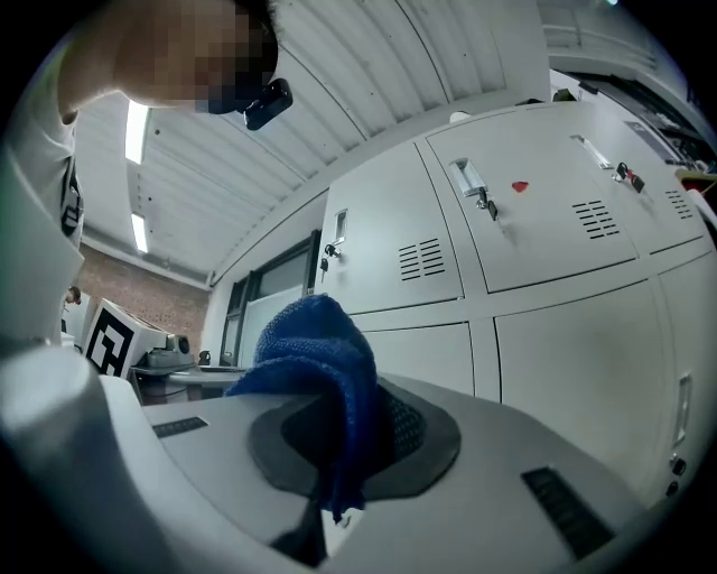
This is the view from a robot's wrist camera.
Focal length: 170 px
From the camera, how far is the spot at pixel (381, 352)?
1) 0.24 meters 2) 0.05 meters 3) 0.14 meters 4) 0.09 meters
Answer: 1
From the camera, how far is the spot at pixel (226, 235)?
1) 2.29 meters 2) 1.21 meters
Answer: 1
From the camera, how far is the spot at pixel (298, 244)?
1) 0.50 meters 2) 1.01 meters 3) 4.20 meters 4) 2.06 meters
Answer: 4
